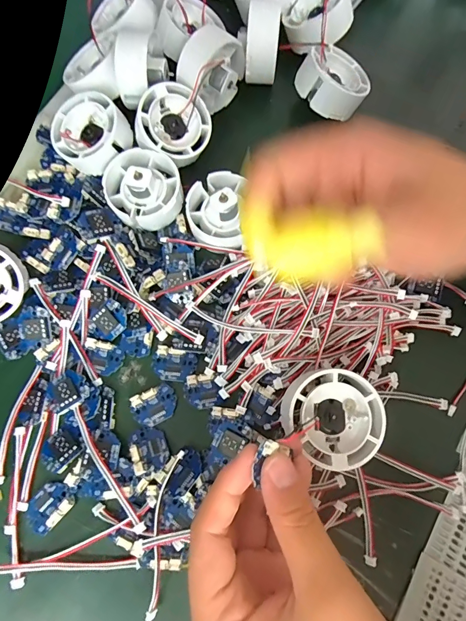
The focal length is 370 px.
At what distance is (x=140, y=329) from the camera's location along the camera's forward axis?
251mm

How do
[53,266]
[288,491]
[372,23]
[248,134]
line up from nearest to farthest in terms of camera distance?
[288,491] → [53,266] → [248,134] → [372,23]

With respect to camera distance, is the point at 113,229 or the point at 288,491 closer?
the point at 288,491

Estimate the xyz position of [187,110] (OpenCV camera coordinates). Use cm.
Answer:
(-3.5, -15.0, 27.9)

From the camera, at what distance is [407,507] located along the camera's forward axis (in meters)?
0.221

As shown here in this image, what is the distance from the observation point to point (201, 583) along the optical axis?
0.476ft

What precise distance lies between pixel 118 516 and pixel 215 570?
9.9 cm

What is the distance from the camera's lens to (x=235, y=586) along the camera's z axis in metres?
0.148

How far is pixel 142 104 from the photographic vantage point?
0.850 ft

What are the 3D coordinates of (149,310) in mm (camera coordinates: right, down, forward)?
(-54, 0, 243)

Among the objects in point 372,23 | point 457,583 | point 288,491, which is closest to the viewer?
point 288,491

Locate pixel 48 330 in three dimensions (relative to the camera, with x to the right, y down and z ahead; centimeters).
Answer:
(-12.6, 1.4, 25.3)

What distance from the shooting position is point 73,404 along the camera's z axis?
9.33 inches

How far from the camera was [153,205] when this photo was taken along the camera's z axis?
0.265 meters

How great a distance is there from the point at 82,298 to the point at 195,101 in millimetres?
167

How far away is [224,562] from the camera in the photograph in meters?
0.150

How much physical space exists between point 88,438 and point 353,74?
328 mm

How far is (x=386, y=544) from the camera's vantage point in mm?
217

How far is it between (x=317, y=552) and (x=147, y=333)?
161 millimetres

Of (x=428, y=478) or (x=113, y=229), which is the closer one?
(x=428, y=478)

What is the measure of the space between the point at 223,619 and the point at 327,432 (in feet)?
0.337

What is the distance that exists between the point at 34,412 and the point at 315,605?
19.7 centimetres

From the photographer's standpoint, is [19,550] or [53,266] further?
[53,266]
